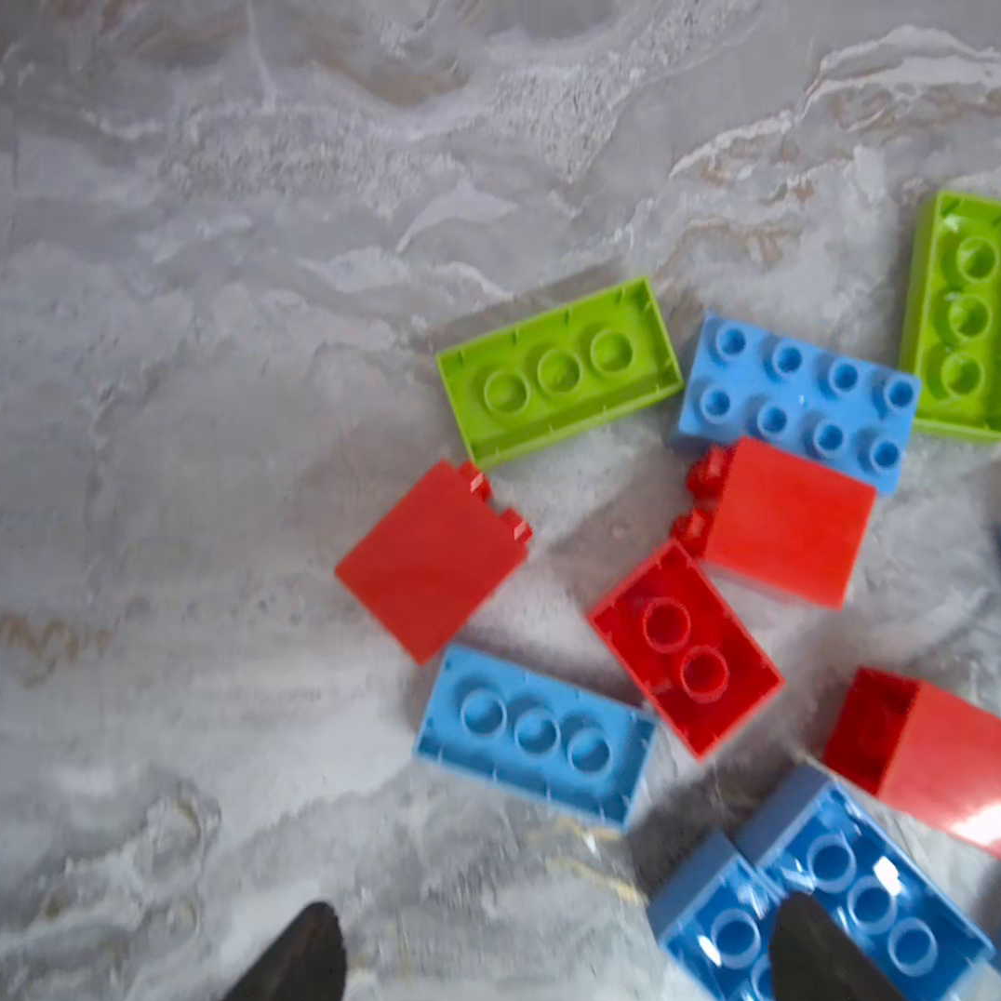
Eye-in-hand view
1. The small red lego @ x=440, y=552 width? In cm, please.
3.9 cm.
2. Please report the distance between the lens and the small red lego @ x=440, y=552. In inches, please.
6.2 in.
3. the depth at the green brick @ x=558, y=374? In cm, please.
18.1 cm.
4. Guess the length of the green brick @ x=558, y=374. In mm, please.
65 mm.
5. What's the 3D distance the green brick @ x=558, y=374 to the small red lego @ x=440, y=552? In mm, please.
62 mm.
